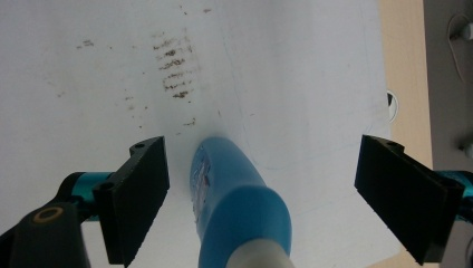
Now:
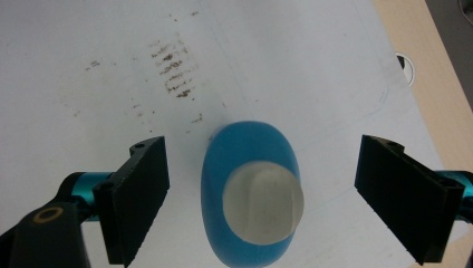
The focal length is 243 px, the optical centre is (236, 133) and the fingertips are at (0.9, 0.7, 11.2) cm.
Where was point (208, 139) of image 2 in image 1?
[197, 143]
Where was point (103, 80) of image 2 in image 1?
[95, 64]
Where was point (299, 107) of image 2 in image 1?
[290, 128]
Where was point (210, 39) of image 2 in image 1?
[218, 42]
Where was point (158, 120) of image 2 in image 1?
[150, 116]
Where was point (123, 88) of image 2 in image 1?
[116, 76]
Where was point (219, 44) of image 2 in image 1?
[226, 49]
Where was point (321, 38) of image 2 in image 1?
[326, 64]
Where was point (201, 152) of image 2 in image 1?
[189, 155]
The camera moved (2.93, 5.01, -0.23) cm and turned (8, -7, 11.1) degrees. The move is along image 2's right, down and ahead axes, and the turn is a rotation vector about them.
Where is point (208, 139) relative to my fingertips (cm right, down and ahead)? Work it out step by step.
Same point in image 1: (197, 143)
Lens distortion: small
Without the rotation = (197, 143) rotated by (-8, 7, -11.1) degrees = (232, 181)
Shift in y = 181 − 139 = 42 px
Pixels from centre = 181 − 133 = 48 px
Depth = (focal length × move down − pixels from centre × move ahead) / shift = (243 × 5.01 − 48 × (-0.23)) / 42 = (1217.43 − (-11.04)) / 42 = 1228.47 / 42 = 29.2 cm
Right of the camera = (x − centre x) × depth / focal length = (208 − 236) × 29.2 / 243 = -3.4 cm
Down from the camera = (y − centre y) × depth / focal length = (139 − 133) × 29.2 / 243 = 0.7 cm
Offset = (right, down, depth) − fingertips = (-3.4, 0.7, 29.2) − (0.9, 0.7, 11.2) = (-4.3, 0.0, 18.0) cm
Between the fingers? no
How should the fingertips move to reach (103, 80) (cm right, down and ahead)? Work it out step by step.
Same point in image 1: (95, 64)
Lens distortion: small
Without the rotation = (95, 64) rotated by (-8, 7, -11.1) degrees = (128, 125)
Shift in y = 125 − 80 = 45 px
Pixels from centre = 125 − 133 = -8 px
Depth = (focal length × move down − pixels from centre × move ahead) / shift = (243 × 5.01 − (-8) × (-0.23)) / 45 = (1217.43 − 1.84) / 45 = 1215.59 / 45 = 27.0 cm
Right of the camera = (x − centre x) × depth / focal length = (103 − 236) × 27.0 / 243 = -14.8 cm
Down from the camera = (y − centre y) × depth / focal length = (80 − 133) × 27.0 / 243 = -5.9 cm
Offset = (right, down, depth) − fingertips = (-14.8, -5.9, 27.0) − (0.9, 0.7, 11.2) = (-15.7, -6.6, 15.8) cm
Between the fingers? no
